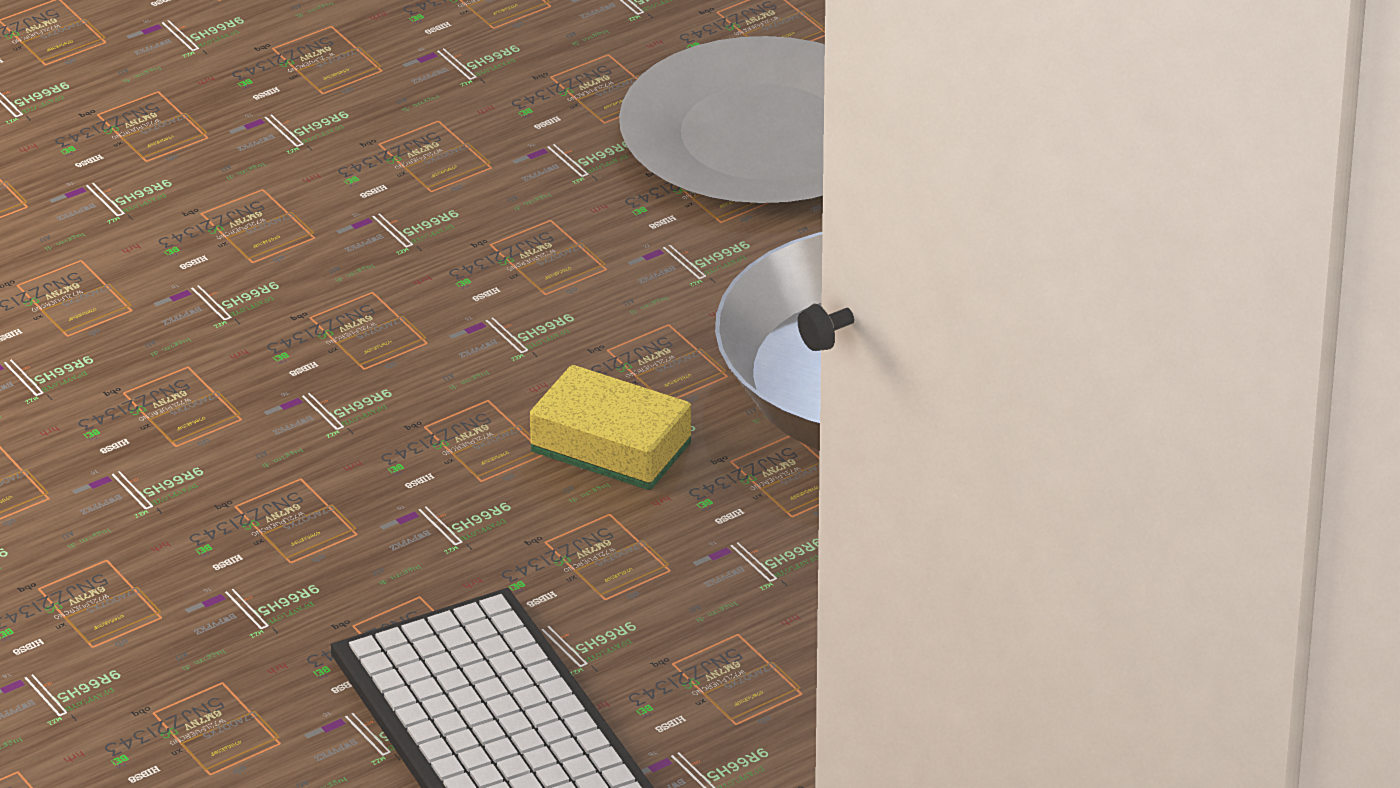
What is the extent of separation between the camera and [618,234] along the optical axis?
4.022 meters

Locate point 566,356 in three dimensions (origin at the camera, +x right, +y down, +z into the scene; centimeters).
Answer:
(-9.5, -2.7, 390.7)

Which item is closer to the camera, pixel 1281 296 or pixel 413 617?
pixel 1281 296

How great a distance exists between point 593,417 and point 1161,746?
0.880 m

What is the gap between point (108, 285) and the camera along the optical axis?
3976 millimetres

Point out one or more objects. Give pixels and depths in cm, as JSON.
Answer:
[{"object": "plate", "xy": [733, 119], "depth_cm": 413.0}]

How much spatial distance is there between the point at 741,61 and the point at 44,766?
0.910 m

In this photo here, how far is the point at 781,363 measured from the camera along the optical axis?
389.4 cm

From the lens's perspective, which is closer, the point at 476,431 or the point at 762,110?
the point at 476,431

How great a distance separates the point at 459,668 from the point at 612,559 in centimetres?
16.3

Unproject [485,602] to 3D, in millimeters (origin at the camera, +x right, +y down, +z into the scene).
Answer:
(-143, 139, 3668)

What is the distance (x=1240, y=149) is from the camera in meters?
2.715

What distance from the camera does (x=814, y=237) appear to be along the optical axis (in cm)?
394.4

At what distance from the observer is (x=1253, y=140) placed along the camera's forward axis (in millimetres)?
2702

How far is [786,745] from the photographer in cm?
358.0

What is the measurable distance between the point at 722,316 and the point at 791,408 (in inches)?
3.29

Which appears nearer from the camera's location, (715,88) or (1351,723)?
(1351,723)

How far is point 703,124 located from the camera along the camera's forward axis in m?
4.125
